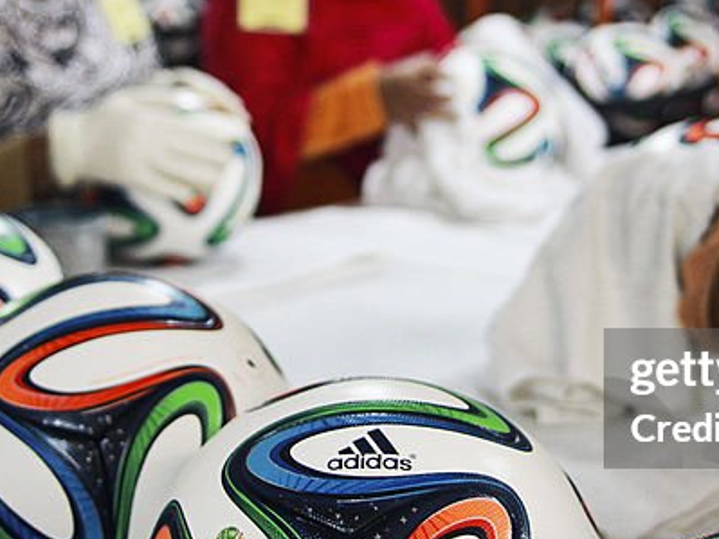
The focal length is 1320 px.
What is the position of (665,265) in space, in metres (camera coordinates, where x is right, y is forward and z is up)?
(0.30, 1.30, 0.00)

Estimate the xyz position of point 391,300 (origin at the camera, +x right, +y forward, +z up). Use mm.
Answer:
(44, 1743, -40)

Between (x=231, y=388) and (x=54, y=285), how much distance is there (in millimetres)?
199

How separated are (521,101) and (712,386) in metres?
1.17

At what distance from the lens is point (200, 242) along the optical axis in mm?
1900

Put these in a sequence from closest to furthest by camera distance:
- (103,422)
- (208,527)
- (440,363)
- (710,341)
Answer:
(208,527), (103,422), (710,341), (440,363)

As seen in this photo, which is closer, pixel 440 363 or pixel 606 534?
pixel 606 534

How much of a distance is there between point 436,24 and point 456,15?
13.0 feet

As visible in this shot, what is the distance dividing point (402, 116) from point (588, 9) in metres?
2.65

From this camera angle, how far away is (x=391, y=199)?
2401mm

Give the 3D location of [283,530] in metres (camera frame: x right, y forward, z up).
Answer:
(-0.04, 0.78, -0.15)

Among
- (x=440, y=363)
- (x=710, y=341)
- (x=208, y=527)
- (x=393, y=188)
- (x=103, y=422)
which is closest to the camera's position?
(x=208, y=527)

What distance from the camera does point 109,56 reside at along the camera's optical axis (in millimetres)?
2444

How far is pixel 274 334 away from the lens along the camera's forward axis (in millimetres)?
1594

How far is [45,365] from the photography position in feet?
3.40

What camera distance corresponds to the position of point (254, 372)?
1.06 m

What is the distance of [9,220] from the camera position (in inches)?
55.5

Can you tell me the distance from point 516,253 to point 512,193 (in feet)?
0.78

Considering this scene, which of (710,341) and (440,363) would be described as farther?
(440,363)

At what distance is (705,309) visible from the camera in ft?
4.00

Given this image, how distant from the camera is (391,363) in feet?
4.82

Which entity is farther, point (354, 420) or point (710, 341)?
point (710, 341)

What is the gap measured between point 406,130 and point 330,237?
0.33 meters
